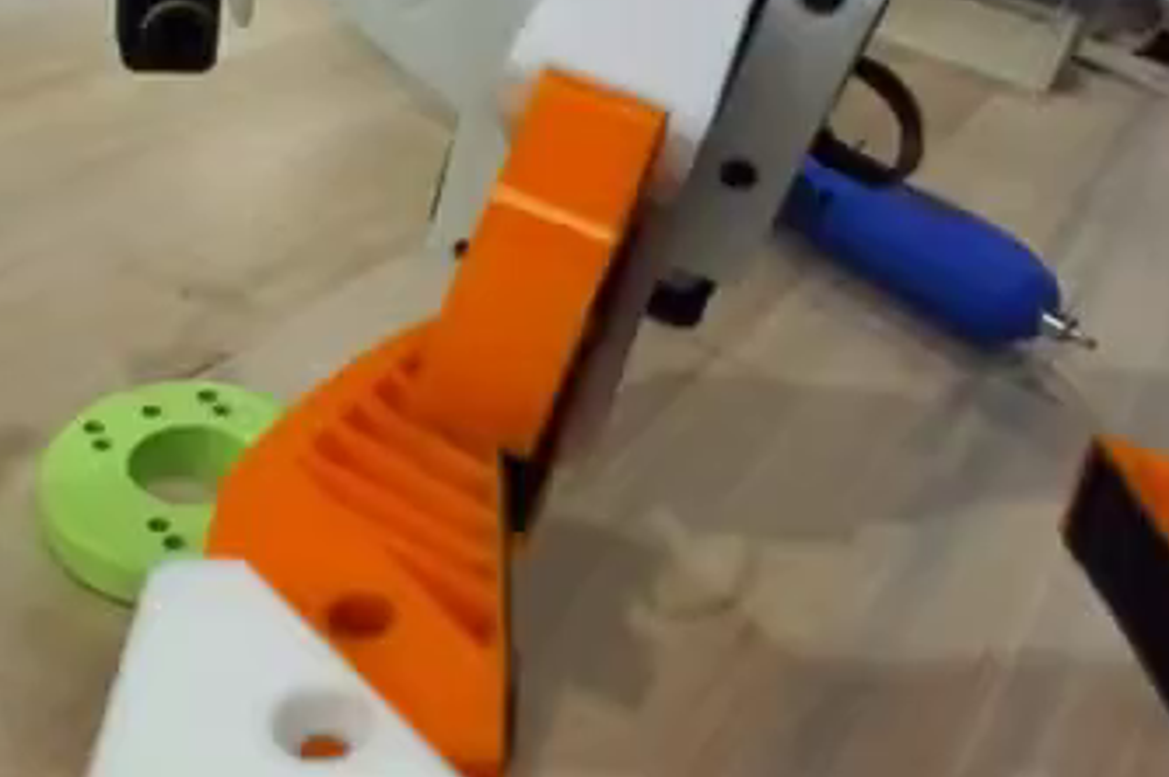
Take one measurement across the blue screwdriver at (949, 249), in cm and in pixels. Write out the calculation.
Real size ~ 4.6 cm
Edges: (919, 311), (968, 214)
Size in the image = sqrt((968 - 919)**2 + (311 - 214)**2) = 109 px
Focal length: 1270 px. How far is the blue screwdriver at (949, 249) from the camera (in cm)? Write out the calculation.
Depth = focal length * real size / size in the image = 1270 * 4.6 / 109 = 53.6 cm
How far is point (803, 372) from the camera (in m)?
0.515
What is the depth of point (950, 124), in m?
0.752
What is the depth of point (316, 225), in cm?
55.0
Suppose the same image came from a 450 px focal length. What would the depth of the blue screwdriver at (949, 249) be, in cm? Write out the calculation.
Depth = focal length * real size / size in the image = 450 * 4.6 / 109 = 19.0 cm
